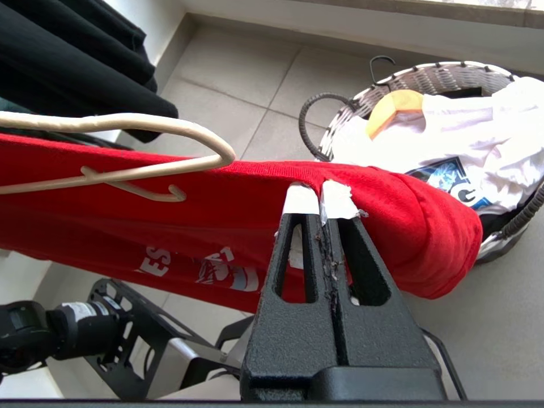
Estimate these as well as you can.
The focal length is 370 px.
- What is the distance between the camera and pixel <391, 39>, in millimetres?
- Approximately 927 mm.
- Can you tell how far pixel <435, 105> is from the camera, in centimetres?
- Depth: 59.2 cm.
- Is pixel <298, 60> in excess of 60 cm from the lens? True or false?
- true
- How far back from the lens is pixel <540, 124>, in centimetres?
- I'd say 48.3 cm.
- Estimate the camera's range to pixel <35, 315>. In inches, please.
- 21.4 in or so.
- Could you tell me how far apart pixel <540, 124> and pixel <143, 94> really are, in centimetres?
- About 59.1 cm, straight-line.
